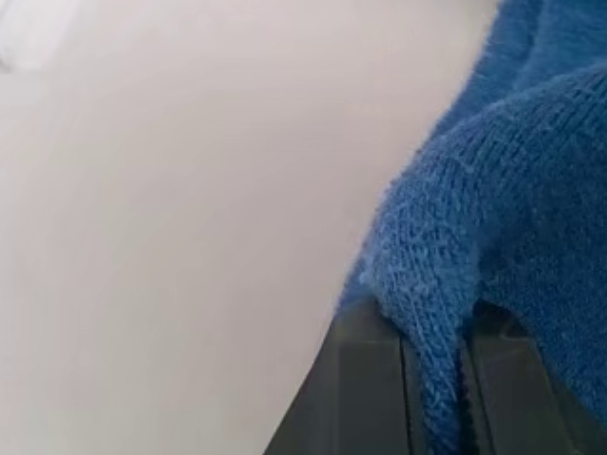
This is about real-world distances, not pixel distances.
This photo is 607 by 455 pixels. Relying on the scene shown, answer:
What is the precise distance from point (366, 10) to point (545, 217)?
0.299 feet

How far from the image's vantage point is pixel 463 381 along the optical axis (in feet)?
0.240

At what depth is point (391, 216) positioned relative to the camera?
9.1 cm

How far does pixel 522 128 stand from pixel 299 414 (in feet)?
0.159

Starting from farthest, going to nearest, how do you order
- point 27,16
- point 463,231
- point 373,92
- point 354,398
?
point 27,16 → point 373,92 → point 463,231 → point 354,398

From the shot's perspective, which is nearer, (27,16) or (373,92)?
(373,92)

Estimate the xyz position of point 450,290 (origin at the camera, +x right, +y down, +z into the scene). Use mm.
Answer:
(16, 7, 81)

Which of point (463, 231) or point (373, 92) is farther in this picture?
point (373, 92)

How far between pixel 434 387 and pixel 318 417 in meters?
0.013

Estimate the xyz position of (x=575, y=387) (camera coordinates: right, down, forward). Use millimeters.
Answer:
(35, 21, 93)

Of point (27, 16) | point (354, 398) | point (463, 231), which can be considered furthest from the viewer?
point (27, 16)

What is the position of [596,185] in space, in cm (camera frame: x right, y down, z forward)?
(3.8, -0.6, 9.6)

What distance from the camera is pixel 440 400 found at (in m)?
0.073

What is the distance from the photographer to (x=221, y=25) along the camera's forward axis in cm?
19.2

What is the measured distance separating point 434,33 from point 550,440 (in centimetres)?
11.2

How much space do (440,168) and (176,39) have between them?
4.85 inches

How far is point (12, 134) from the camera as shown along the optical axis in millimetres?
215

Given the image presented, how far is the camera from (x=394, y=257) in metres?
0.086

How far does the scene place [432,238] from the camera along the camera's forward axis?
0.284 feet

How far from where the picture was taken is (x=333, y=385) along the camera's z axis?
0.232 feet

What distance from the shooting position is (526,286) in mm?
96
